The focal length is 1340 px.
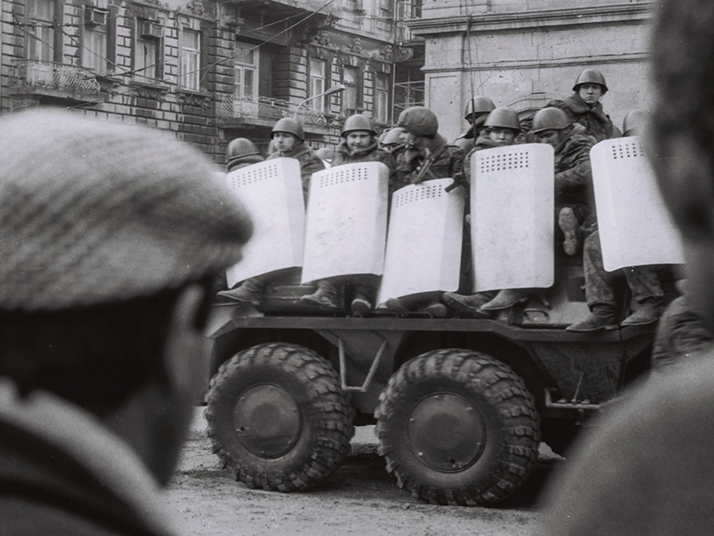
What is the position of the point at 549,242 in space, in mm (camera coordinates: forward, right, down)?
(8205, 1174, -155)

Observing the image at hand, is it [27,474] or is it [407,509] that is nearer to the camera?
[27,474]

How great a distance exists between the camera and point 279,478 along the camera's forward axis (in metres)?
8.77

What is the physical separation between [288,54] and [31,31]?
1272cm

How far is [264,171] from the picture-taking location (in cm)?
919

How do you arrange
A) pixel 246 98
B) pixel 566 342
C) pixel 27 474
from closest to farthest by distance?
1. pixel 27 474
2. pixel 566 342
3. pixel 246 98

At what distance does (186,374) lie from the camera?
2.85ft

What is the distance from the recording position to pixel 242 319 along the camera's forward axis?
9144mm

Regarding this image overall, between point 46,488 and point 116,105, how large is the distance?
23973mm

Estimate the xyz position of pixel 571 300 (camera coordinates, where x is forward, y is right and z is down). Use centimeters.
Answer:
(830, 132, 20)

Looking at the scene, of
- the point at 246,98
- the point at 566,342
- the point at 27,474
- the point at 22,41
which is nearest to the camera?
the point at 27,474

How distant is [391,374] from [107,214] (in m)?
8.11

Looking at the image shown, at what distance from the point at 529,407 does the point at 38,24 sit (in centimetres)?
1846

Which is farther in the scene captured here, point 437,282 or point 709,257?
point 437,282

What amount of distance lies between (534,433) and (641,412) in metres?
7.45

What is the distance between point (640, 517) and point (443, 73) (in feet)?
72.1

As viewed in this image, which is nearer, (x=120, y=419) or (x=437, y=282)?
(x=120, y=419)

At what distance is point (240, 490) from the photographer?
8887mm

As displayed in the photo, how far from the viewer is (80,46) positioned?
79.5 feet

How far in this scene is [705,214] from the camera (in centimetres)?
76

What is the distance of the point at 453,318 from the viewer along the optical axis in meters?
8.60

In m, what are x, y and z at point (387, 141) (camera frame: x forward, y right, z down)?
(12.08, 0.27, -1.13)

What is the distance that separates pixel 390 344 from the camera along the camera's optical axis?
8819 mm
